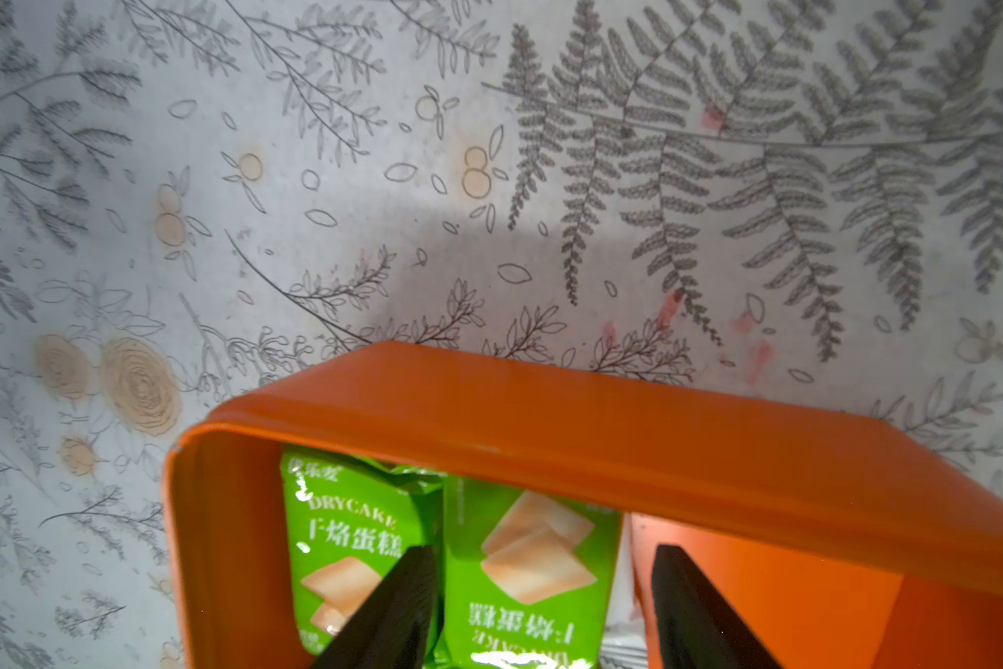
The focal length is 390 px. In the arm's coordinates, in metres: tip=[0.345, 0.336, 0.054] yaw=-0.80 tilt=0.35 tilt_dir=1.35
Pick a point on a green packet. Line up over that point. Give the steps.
Green packet: pixel (533, 631)
Where the gripper would land: (548, 557)
Gap right in the image ≈ -0.004 m
Gap up in the image ≈ -0.023 m
Image right, in the arm's axes = (cos(yaw), sin(yaw)) = (cos(-0.80), sin(-0.80)) = (0.697, -0.717)
Image up, in the arm's axes = (-sin(yaw), cos(yaw)) = (0.717, 0.697)
Move = gap right · image right + gap up · image up = -0.004 · (0.697, -0.717) + (-0.023) · (0.717, 0.697) = (-0.019, -0.013) m
Goal = tip + move = (0.345, 0.336) + (-0.019, -0.013) = (0.326, 0.323) m
Length of the move = √((-0.019)² + (-0.013)²) = 0.023 m
Lined up already (within 0.02 m)? 0.023 ≥ 0.02, so no
